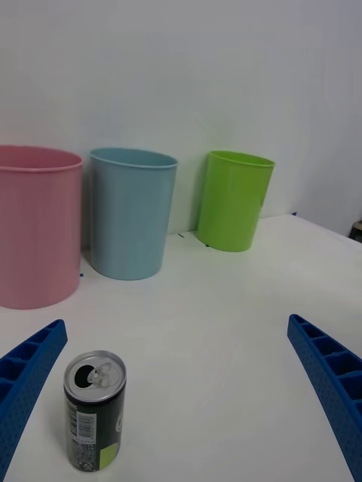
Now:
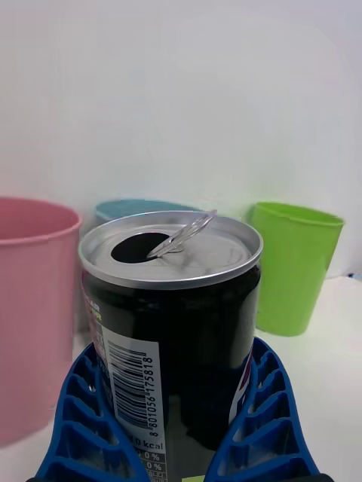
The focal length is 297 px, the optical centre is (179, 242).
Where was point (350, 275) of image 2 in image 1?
[293, 213]
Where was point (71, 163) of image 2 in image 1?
[67, 120]
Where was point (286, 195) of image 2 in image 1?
[235, 145]
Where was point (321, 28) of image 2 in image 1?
[259, 4]
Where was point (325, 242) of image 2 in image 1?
[259, 179]
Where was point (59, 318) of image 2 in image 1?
[74, 225]
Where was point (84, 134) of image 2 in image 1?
[76, 97]
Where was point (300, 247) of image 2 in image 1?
[241, 183]
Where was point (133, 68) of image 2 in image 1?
[110, 44]
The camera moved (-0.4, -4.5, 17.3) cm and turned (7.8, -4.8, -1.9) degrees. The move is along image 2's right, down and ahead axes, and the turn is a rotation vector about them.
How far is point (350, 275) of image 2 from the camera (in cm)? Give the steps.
Match in image 1: (293, 213)
Lens distortion: small
Without the rotation = (293, 213) rotated by (-7.8, 4.8, 1.9) degrees = (322, 258)
Parallax in x = 322 - 350 = -28 px
Pixels from centre = 322 - 179 = 143 px
Depth = (focal length · move right - pixels from centre · move ahead) / parallax = (297 · (-0.4) - 143 · 17.3) / (-28) = (-118.8 - 2473.9) / (-28) = -2592.7 / (-28) = 92.6 cm
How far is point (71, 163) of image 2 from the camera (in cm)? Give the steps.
Match in image 1: (67, 120)
Lens distortion: small
Without the rotation = (67, 120) rotated by (-7.8, 4.8, 1.9) degrees = (102, 165)
Parallax in x = 102 - 71 = 31 px
Pixels from centre = 102 - 179 = -77 px
Depth = (focal length · move right - pixels from centre · move ahead) / parallax = (297 · (-0.4) - (-77) · 17.3) / 31 = (-118.8 - (-1332.1)) / 31 = 1213.3 / 31 = 39.1 cm
